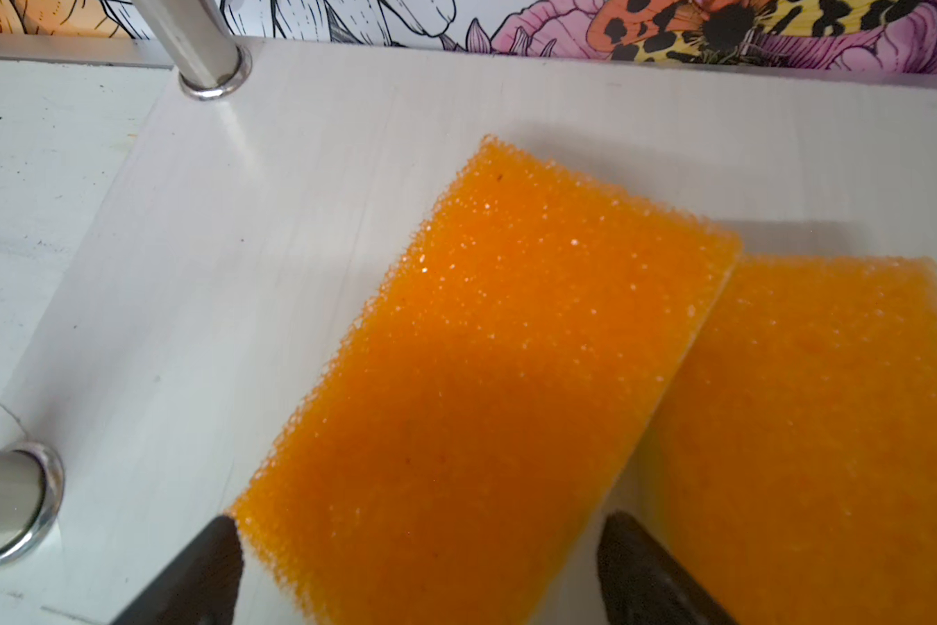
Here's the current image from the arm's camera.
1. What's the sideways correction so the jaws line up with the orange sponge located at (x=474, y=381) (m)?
Right 0.011 m.
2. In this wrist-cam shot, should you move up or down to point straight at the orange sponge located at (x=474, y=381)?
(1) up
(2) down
(1)
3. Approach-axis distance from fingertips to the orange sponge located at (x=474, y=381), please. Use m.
0.024 m.
